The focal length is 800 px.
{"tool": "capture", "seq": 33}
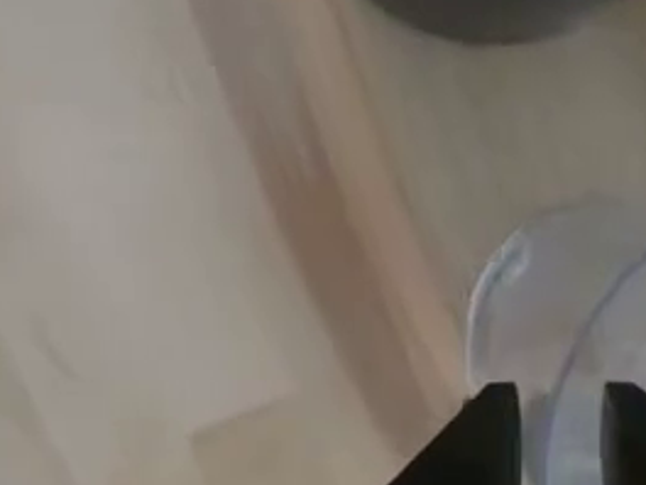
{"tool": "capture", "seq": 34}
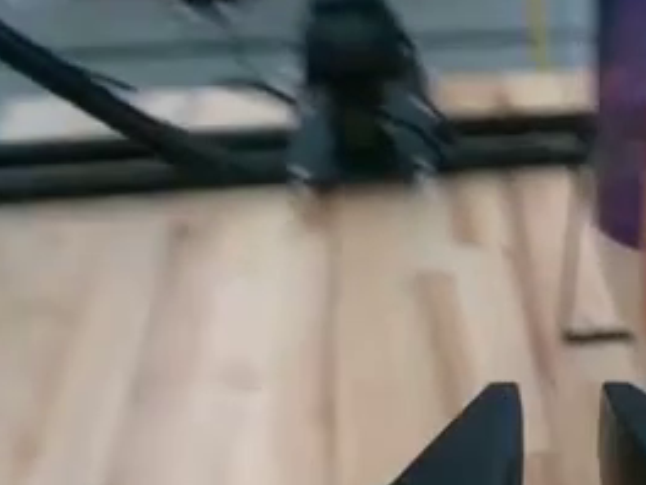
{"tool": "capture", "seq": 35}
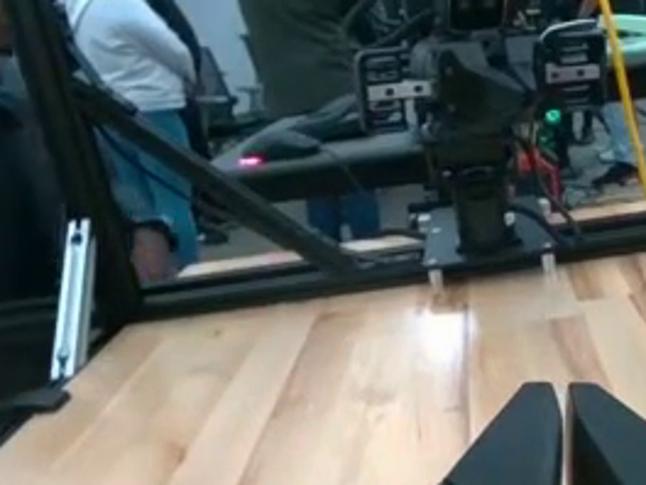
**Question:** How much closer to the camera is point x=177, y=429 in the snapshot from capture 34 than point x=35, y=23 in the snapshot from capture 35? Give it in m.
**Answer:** 0.213 m

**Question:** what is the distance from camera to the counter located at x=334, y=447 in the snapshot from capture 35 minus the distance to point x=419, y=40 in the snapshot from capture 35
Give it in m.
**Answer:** -0.075 m

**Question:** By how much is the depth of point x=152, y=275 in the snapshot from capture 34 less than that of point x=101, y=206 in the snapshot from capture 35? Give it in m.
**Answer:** 0.133 m

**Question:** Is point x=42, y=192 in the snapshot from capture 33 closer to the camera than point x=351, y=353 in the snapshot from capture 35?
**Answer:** yes

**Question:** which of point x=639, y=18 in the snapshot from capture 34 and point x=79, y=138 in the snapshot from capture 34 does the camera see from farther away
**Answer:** point x=79, y=138 in the snapshot from capture 34

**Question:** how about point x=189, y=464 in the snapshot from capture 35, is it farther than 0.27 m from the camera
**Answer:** yes

